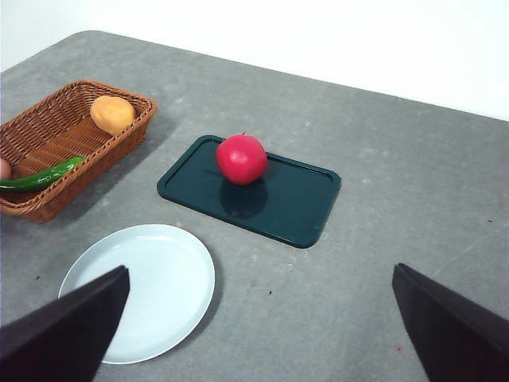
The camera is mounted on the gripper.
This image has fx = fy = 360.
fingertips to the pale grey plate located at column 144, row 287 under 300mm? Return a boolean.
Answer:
False
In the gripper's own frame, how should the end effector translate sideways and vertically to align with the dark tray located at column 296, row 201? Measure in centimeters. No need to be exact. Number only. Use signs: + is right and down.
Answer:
(5, 14)
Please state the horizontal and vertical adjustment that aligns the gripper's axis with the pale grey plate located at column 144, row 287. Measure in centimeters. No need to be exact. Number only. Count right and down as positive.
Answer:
(-15, 20)
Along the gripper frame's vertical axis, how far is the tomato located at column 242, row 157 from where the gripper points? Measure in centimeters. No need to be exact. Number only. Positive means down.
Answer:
7
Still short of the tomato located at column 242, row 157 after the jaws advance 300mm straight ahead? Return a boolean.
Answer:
True
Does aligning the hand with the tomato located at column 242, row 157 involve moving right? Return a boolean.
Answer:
False
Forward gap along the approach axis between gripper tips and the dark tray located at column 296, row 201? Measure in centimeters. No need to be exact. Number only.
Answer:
40
